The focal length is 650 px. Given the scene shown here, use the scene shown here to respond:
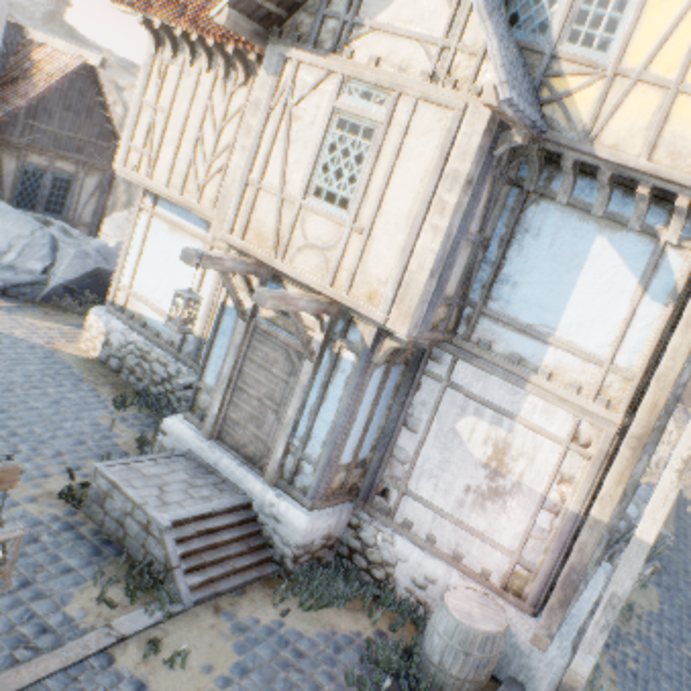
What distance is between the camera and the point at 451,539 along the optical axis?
9.43 meters

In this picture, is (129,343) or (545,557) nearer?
(545,557)

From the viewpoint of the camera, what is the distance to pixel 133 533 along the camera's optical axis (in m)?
9.16

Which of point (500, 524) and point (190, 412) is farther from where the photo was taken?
point (190, 412)

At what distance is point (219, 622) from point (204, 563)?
82 centimetres

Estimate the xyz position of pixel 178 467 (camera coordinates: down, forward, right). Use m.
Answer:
(1.83, 10.27, -2.40)

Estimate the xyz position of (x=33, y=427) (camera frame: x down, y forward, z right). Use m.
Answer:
(1.35, 11.72, -4.96)

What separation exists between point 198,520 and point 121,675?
230 cm

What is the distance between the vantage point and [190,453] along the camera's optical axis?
35.3 feet

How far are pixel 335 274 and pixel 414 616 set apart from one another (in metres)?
5.09

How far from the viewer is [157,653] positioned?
25.0ft

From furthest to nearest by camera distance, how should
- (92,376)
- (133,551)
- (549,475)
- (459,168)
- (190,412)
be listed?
(92,376)
(190,412)
(133,551)
(549,475)
(459,168)

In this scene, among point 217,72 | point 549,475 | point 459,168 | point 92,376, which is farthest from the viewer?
point 92,376

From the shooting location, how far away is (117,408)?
13.3 meters

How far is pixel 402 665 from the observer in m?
8.39

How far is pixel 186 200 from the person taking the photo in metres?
12.9

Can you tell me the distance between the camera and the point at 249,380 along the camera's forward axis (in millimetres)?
10433

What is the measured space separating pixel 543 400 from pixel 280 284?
14.1ft

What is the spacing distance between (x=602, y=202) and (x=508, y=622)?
5.57 metres

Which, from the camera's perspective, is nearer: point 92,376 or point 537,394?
point 537,394

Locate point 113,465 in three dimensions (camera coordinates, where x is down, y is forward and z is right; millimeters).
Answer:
(1686, 9774, -3136)

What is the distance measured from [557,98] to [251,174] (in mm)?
4702

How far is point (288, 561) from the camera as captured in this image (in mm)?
9567
